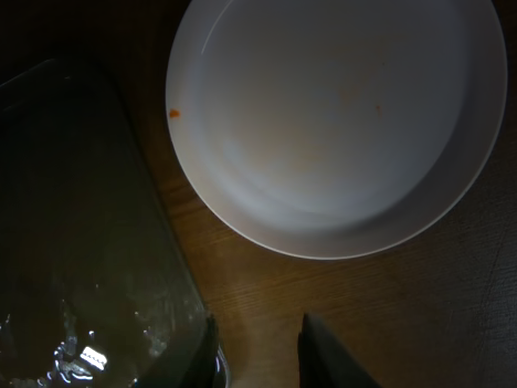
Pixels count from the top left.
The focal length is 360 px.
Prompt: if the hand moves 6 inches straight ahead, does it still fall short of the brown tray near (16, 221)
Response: Yes

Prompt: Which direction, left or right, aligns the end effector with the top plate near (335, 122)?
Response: right

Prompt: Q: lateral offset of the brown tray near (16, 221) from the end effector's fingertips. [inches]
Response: left by 8.2

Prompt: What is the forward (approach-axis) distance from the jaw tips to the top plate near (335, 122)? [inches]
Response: 5.9

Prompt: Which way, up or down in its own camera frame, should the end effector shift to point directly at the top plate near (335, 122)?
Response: up

